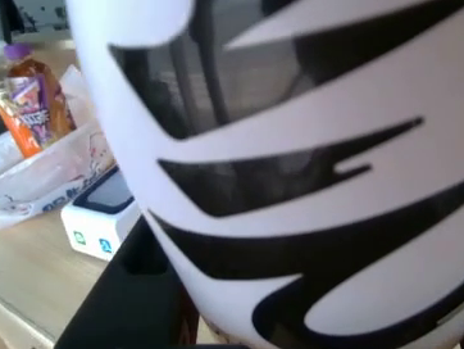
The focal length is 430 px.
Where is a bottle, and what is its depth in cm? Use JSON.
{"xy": [36, 93], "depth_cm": 58.6}
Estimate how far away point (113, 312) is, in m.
0.075
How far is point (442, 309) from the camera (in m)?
0.069
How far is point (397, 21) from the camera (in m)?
0.042
